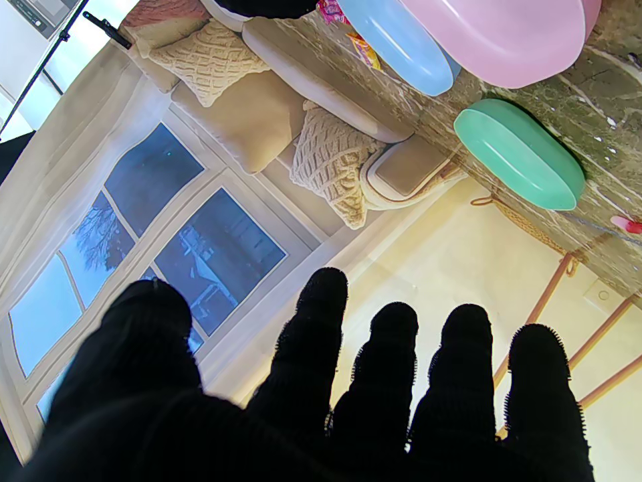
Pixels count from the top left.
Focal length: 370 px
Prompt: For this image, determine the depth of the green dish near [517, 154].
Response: approximately 30.9 cm

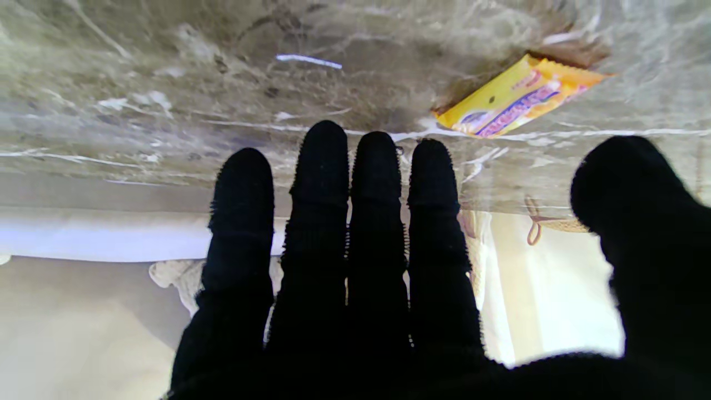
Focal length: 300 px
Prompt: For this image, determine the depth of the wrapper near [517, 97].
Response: approximately 13.1 cm

